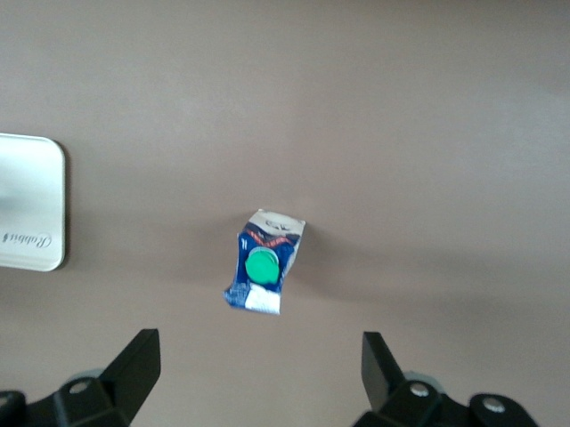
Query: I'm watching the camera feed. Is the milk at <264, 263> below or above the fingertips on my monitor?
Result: In the shot, the milk at <264, 263> is above the fingertips.
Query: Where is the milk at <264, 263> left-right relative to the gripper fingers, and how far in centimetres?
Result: 1.0 centimetres left to line up with the milk at <264, 263>.
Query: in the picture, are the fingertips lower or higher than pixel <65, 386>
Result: In the picture, the fingertips appear higher than pixel <65, 386>.
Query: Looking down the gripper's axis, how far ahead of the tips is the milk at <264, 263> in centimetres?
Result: Around 17.1 centimetres forward.
